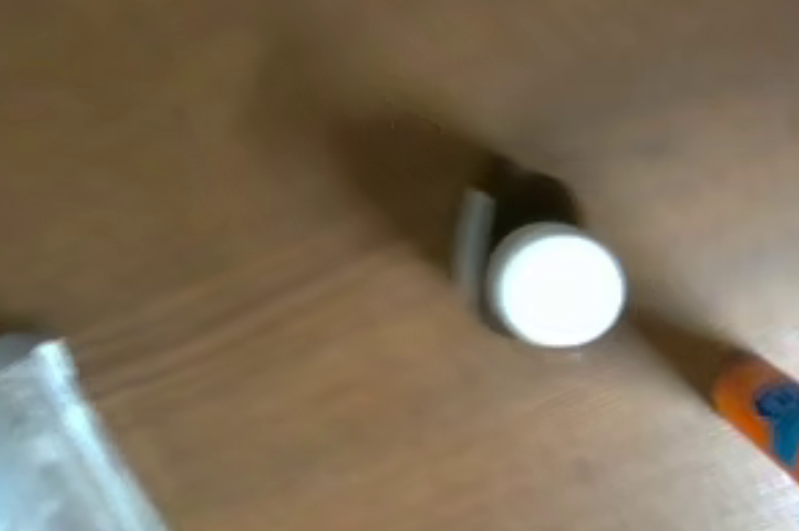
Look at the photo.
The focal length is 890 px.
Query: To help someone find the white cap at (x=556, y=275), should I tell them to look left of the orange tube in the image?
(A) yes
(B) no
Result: A
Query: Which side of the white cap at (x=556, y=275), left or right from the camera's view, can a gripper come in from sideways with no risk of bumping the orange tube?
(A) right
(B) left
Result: B
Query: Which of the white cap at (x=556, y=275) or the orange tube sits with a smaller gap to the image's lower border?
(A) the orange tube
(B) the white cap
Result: A
